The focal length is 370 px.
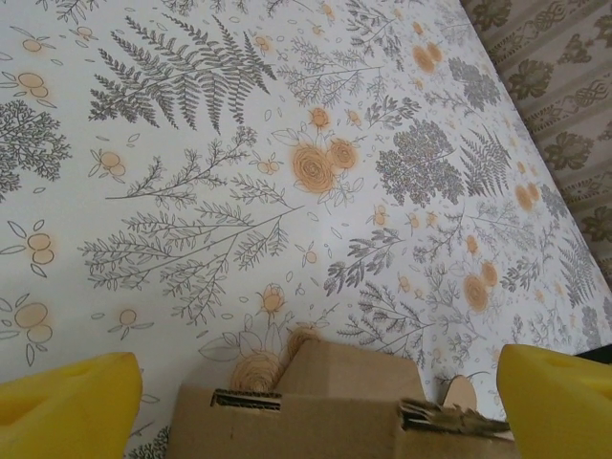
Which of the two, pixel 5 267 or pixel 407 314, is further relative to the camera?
pixel 407 314

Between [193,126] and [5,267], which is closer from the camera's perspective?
[5,267]

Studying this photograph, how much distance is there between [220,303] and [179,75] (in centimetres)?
16.7

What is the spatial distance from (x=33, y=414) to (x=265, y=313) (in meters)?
0.186

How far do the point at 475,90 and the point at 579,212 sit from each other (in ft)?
0.998

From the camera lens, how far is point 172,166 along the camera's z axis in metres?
0.244

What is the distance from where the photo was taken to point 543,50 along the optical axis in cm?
61.2

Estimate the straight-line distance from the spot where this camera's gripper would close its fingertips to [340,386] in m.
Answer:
0.169

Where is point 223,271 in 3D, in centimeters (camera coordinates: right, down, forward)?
(-5.6, 2.6, 24.1)

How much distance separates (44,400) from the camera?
0.070 m

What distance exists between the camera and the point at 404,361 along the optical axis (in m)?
0.300

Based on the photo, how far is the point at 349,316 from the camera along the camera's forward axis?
0.941ft

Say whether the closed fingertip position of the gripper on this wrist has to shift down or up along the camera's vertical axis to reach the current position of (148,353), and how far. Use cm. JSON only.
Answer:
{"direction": "down", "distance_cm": 3.3}

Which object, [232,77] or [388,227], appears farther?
[388,227]

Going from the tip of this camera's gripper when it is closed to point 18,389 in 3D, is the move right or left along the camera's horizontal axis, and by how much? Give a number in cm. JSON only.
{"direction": "left", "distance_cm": 5.9}

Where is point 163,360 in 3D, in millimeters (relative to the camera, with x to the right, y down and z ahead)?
(-81, 72, 205)

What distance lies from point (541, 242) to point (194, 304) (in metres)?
0.487

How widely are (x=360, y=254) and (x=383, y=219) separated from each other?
0.050 meters

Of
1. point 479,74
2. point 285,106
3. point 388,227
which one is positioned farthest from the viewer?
point 479,74

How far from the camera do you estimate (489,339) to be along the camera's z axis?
0.376 metres

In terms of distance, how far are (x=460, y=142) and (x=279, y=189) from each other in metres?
0.295

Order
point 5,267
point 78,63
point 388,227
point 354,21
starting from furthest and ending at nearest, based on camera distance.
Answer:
point 354,21
point 388,227
point 78,63
point 5,267

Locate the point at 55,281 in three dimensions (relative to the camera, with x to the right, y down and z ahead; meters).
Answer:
(-0.130, 0.026, 0.189)

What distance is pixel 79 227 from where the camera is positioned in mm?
203

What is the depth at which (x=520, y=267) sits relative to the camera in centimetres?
45.7

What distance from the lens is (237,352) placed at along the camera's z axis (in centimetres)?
23.0

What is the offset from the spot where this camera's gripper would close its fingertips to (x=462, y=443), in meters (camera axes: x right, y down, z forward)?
(0.040, 0.023, 0.006)
